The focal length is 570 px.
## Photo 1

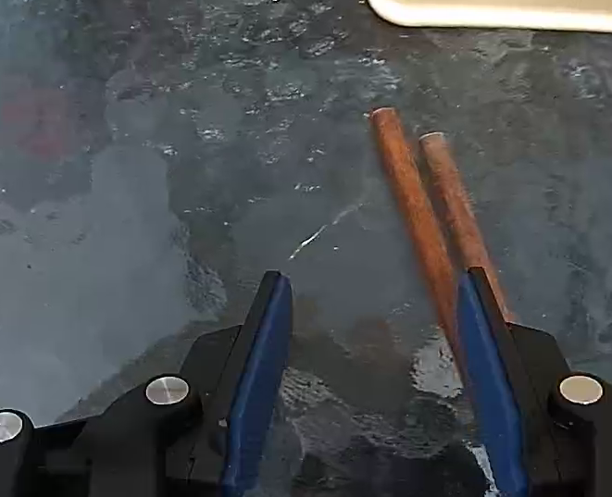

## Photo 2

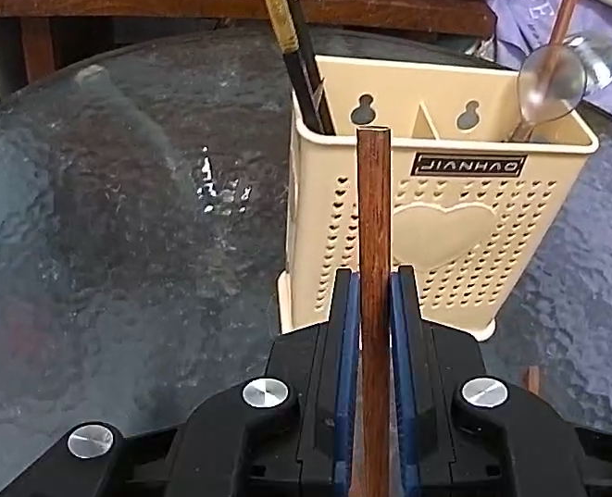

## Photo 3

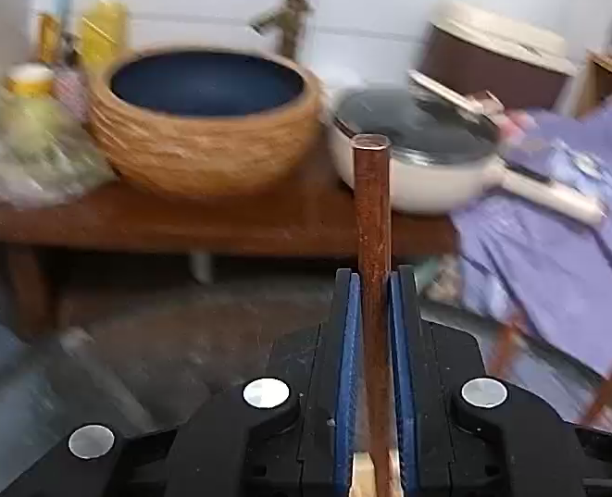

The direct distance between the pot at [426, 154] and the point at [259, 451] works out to 0.763 m.
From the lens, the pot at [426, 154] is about 0.802 m away.
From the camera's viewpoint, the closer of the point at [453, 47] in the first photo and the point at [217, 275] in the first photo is the point at [217, 275] in the first photo.
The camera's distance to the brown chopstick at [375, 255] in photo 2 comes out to 0.120 m.
